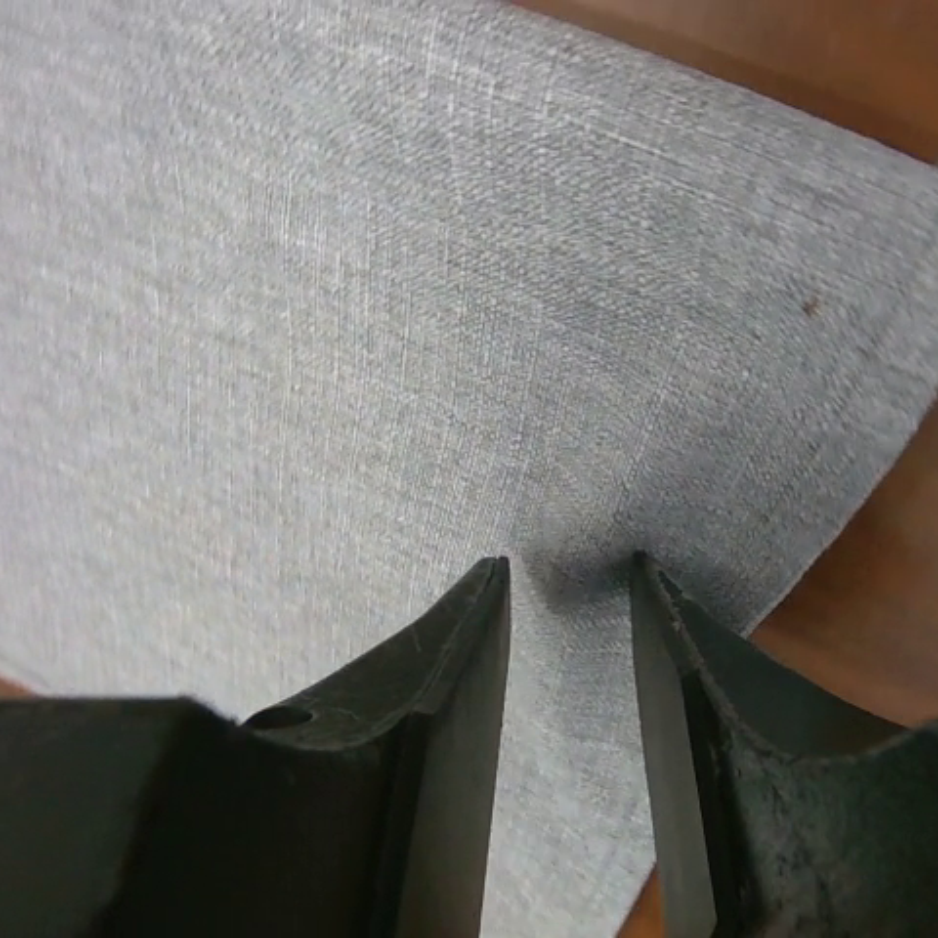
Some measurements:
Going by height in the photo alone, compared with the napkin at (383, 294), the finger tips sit lower.
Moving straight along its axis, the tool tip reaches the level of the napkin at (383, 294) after 39 mm.
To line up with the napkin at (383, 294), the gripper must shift left.
